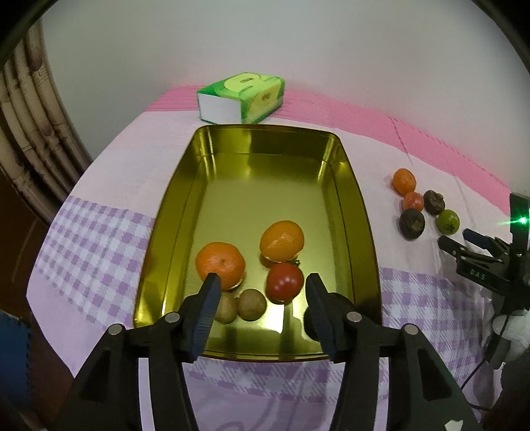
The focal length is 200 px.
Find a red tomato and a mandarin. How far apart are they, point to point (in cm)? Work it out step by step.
Red tomato: at (285, 281), depth ≈ 15.2 cm
Mandarin: at (220, 262), depth ≈ 15.2 cm
Offset across the image ≈ 5.2 cm
Depth offset = 15.2 - 15.2 = 0.0 cm
Total distance = √(offset across the image² + depth offset²) = √(5.2² + 0.0²) = 5.2 cm
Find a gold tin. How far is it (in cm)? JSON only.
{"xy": [359, 212], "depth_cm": 17.1}
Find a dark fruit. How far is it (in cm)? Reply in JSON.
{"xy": [334, 303], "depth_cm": 8.5}
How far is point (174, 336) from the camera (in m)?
0.07
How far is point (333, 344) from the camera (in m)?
0.07
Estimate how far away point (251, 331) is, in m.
0.15
